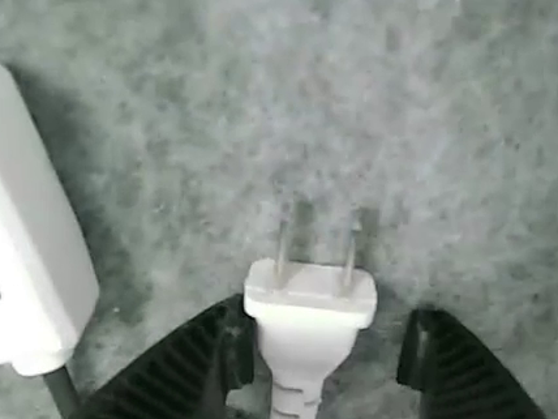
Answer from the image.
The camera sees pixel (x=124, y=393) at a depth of 95 mm.
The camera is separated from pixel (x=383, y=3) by 95 mm.
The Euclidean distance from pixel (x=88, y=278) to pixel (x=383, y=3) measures 72 mm.
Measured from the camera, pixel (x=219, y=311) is 116 mm away.
